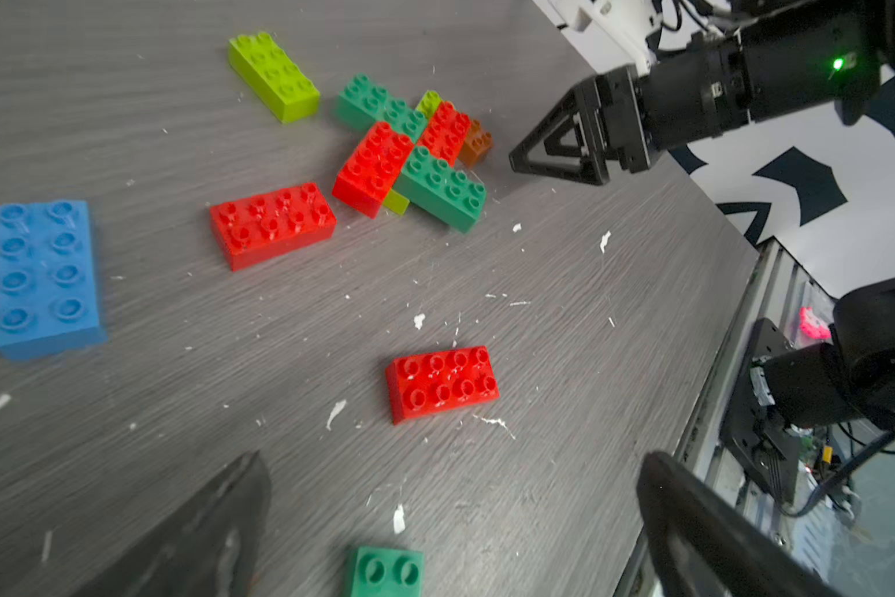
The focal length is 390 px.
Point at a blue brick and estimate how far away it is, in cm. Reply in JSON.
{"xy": [45, 303], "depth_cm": 16.5}
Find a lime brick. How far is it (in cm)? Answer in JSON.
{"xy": [260, 62], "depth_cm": 28.5}
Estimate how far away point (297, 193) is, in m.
0.25
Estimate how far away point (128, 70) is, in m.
0.26
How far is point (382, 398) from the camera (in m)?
0.23
